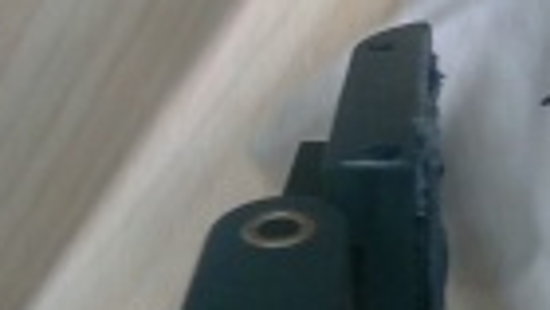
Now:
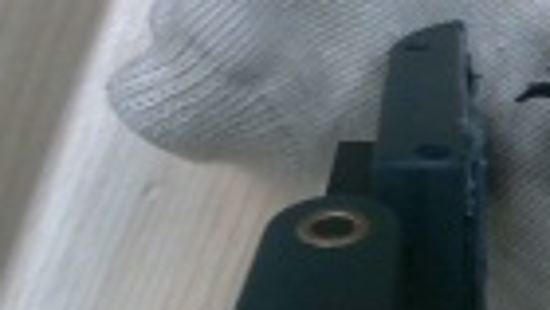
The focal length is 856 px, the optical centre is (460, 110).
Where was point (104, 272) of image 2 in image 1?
[244, 111]
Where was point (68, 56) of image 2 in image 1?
out of view
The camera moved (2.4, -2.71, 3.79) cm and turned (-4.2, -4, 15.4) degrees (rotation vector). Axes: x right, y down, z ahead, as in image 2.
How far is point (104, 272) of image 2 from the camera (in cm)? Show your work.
In image 1: (244, 111)
Lens distortion: small
Corrected for the turn = (244, 111) rotated by (4.2, 4, -15.4) degrees = (305, 98)
Shift in x = 305 - 104 = 201 px
Pixels from centre = 305 - 460 = -155 px
Depth = (focal length × move right - pixels from centre × move ahead) / shift = (856 × 2.4 - (-155) × 3.79) / 201 = (2054.4 - (-587.45)) / 201 = 2641.85 / 201 = 13.1 cm
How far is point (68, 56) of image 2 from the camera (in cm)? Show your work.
In image 1: out of view, so can't triangulate
Depth by eye ≈ 13.6 cm
